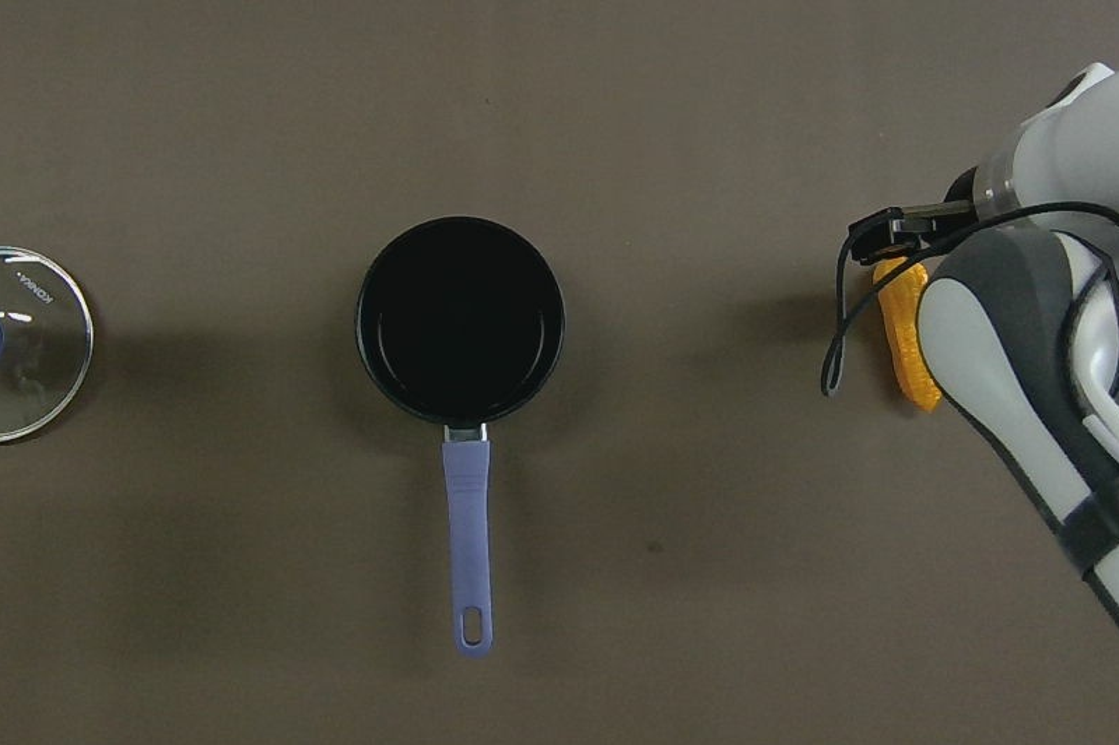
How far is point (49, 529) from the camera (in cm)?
83.8
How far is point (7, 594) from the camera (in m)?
0.824
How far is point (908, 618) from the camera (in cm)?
84.6
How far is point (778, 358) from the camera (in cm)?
87.4
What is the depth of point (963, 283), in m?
0.463
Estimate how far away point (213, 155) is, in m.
0.892
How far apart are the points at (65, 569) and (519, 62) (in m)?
0.609
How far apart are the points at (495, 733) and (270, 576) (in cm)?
23.7
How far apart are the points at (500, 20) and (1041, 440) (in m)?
0.624
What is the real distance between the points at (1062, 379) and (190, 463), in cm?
68.4
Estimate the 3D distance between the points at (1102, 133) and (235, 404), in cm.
68.1
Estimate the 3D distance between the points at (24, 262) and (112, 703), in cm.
39.4
